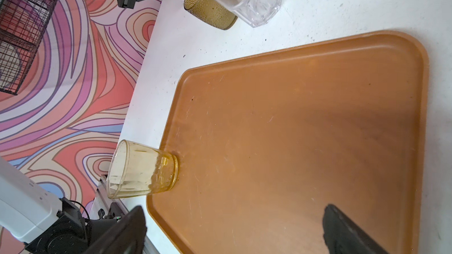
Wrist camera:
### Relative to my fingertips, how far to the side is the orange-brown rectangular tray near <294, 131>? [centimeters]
7.0 right

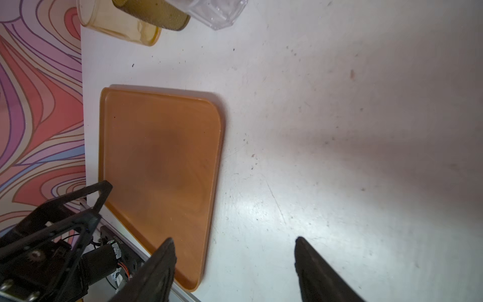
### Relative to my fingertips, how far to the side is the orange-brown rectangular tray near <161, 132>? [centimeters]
11.6 left

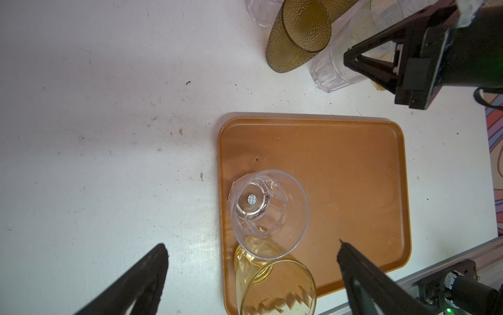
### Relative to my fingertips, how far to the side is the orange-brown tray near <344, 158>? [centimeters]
17.2 right

